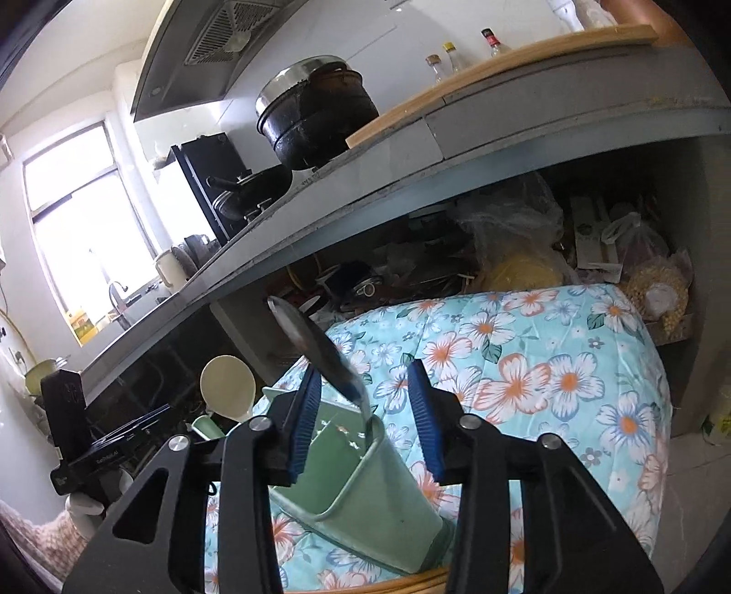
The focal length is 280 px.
Q: What's the camera's distance to the spot at pixel 511,373? Give it in meters.
A: 0.240 m
Q: What's the camera's distance to the spot at pixel 591,416? Give it in meters.
A: 0.155 m
Q: What's the camera's distance to the spot at pixel 577,329? Give it in meters.
A: 0.230 m
Q: What's the camera's distance to the spot at pixel 438,101? Give it in meters.
A: 0.246 m
Q: What's the camera's distance to the spot at pixel 529,298? Give it in meters.
A: 0.312 m
Q: What's the camera's distance to the spot at pixel 130,315? Give it in meters.
A: 1.237 m
Q: What distance separates the spot at pixel 223,300 from the camera? Give it in meters.
A: 0.981 m
